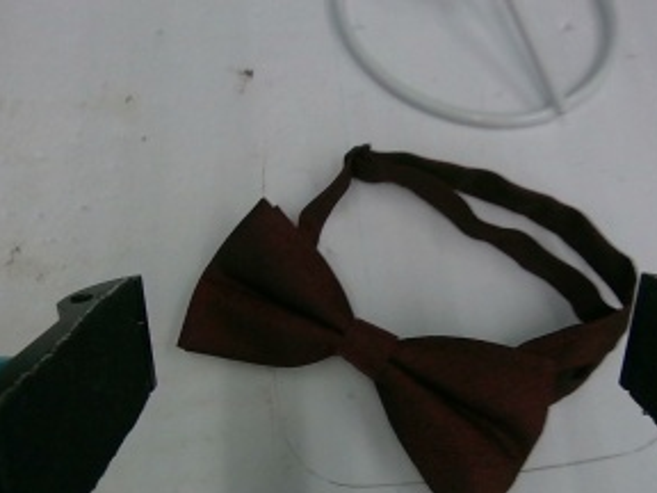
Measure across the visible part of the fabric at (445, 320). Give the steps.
True size ≈ 12.2 cm
Endpoints: (260, 204), (563, 394)
Size in pixels = √((563 - 260)² + (394 - 204)²) = 358 px
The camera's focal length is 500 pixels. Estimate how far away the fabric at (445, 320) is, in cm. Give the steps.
Depth = focal length × true size / size in pixels = 500 × 12.2 / 358 = 17.0 cm
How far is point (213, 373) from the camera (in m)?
0.166
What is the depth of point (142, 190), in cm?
18.8
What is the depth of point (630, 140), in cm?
21.8
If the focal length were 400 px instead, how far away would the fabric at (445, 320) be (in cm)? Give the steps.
Depth = focal length × true size / size in pixels = 400 × 12.2 / 358 = 13.6 cm
